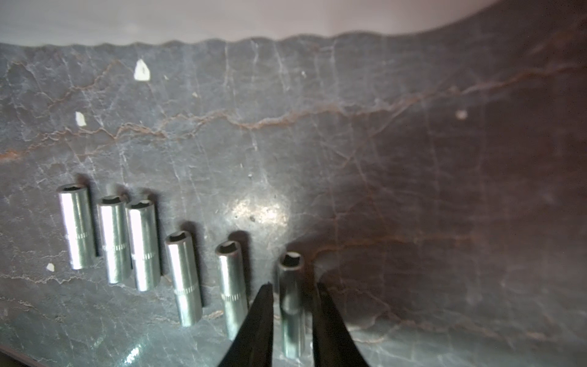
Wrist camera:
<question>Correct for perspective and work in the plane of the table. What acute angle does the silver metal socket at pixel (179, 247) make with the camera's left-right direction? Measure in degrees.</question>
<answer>84</answer>
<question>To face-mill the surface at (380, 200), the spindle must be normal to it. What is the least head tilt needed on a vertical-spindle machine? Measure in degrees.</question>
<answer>0</answer>
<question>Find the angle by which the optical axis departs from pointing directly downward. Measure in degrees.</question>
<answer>21</answer>
